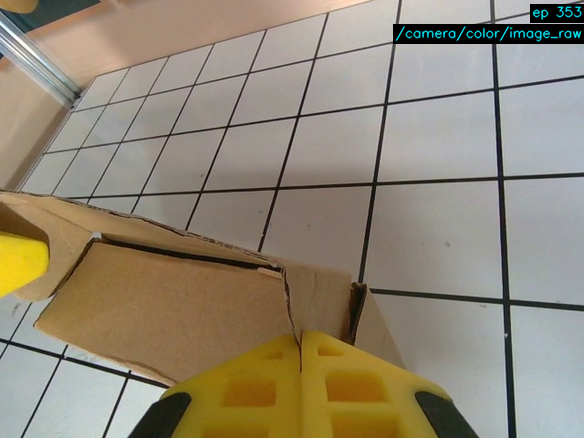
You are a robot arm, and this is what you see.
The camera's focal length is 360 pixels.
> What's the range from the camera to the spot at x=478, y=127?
31.2 centimeters.
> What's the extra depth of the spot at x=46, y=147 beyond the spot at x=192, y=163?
20.7 centimeters.
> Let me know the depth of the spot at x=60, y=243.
16.8 centimeters.
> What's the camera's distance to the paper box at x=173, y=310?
14.2 centimeters.
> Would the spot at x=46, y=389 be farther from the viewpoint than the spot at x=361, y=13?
No.
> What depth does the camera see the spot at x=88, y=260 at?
16.9 centimeters.
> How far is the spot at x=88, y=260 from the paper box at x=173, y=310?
5.9 centimeters.
